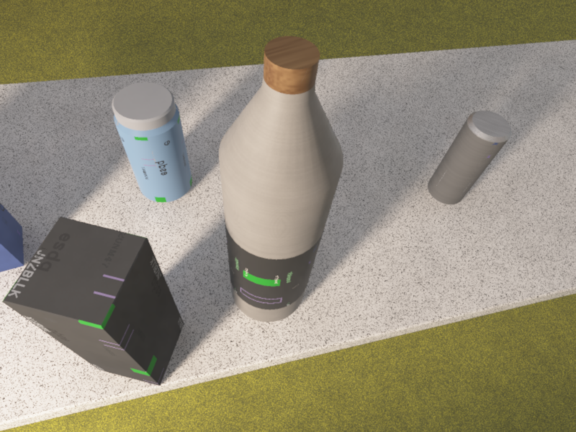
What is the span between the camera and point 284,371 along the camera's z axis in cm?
99.4

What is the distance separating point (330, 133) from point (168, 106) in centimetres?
23.4

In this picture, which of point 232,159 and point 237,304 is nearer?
point 232,159

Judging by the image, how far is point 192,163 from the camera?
562 mm

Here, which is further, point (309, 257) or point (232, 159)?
point (309, 257)

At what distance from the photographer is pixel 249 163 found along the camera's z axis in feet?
0.79

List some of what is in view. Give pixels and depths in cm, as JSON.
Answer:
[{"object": "can", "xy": [469, 156], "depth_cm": 47.7}, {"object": "box", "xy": [101, 299], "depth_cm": 24.7}, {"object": "bottle", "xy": [278, 183], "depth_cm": 24.2}, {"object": "jar", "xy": [153, 140], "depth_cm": 42.1}]

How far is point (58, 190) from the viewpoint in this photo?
516 mm

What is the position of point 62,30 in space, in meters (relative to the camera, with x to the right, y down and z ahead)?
(-0.993, -0.815, 1.706)

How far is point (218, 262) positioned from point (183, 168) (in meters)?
0.13

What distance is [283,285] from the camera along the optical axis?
360 mm

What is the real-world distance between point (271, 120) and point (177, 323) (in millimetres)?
267

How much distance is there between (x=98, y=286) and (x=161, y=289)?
0.08 m

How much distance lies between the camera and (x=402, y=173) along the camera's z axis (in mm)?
585

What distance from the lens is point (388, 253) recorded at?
0.51 metres

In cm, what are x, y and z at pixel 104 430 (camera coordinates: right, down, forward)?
(-42.2, 49.3, 88.9)

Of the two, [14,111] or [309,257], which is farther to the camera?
[14,111]

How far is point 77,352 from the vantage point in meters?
0.34
